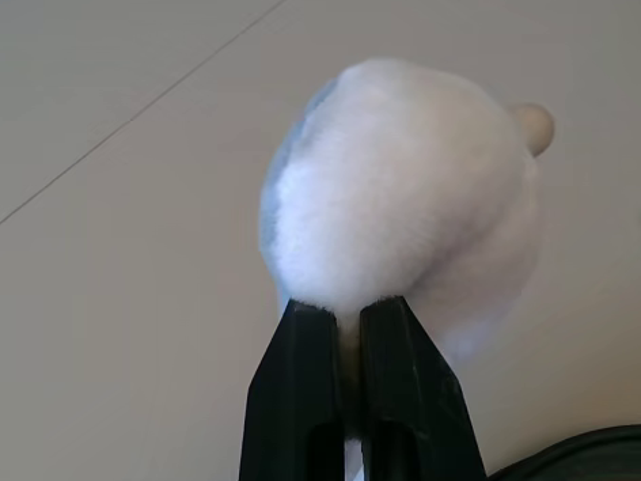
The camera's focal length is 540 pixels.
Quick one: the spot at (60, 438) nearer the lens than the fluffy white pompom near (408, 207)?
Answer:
nope
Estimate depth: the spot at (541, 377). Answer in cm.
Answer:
21.1 cm or so.
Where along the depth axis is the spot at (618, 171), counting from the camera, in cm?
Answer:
It's roughly 27.5 cm from the lens.
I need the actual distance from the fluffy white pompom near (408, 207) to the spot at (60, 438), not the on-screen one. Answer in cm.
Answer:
About 20.2 cm, straight-line.
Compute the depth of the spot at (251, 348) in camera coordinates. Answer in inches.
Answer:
Looks like 9.5 in.
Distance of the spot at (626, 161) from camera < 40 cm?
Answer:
yep
